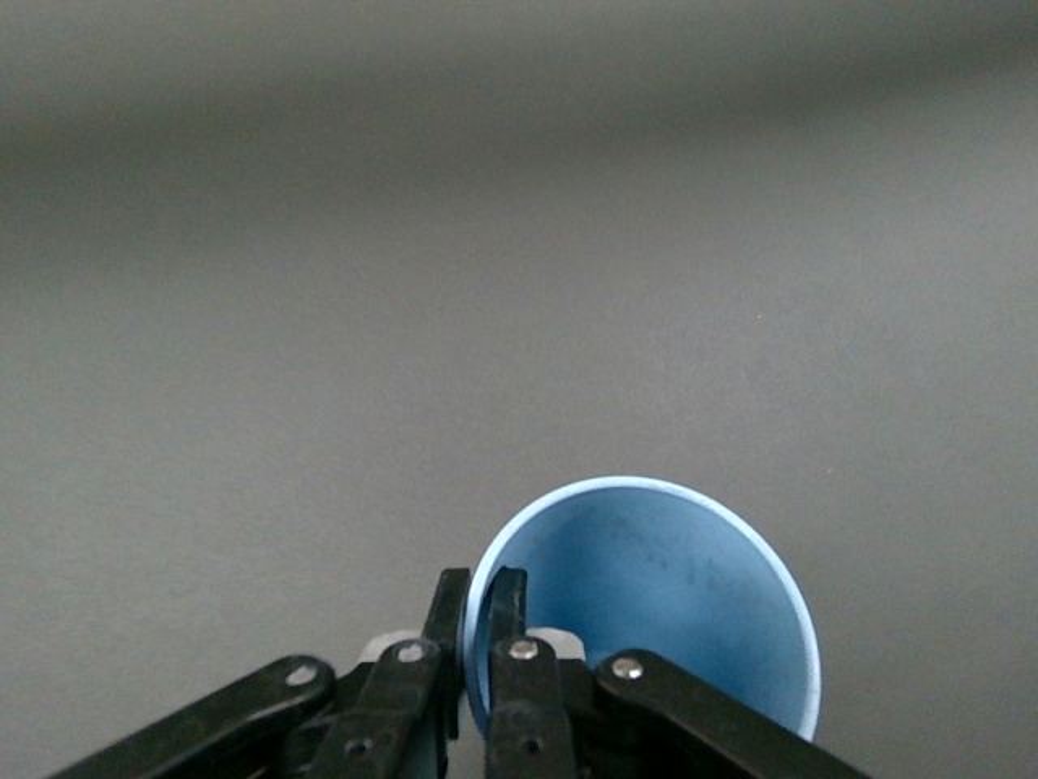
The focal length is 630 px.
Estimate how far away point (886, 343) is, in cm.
34.8
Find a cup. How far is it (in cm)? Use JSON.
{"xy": [639, 563], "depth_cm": 18.3}
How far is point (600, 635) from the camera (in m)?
0.206
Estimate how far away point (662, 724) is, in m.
0.098
